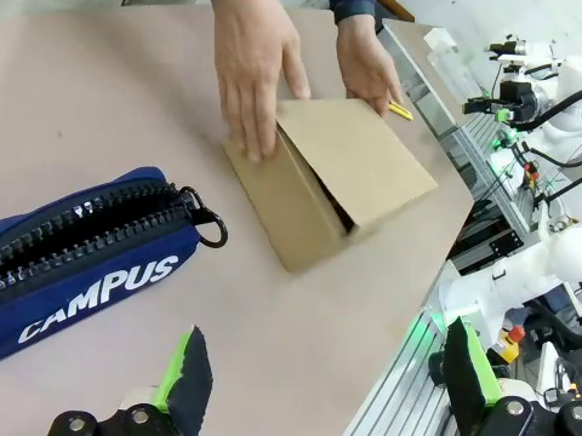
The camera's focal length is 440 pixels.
**Is it point (x=552, y=379) or point (x=414, y=385) that's closer to the camera?**
Point (x=414, y=385).

**How far away from the viewer does point (x=346, y=202) sit?**
About 461 mm.

**Tell which is farther away: point (x=547, y=11) or point (x=494, y=240).**
Point (x=547, y=11).

**Could you work out the distance between point (x=547, y=11) and point (x=484, y=173)?**
About 1791 mm.

**Estimate the distance from the camera to point (x=199, y=66).**
About 572 mm.

**At what distance from the camera does point (x=484, y=173) appear?**
About 1800 mm.

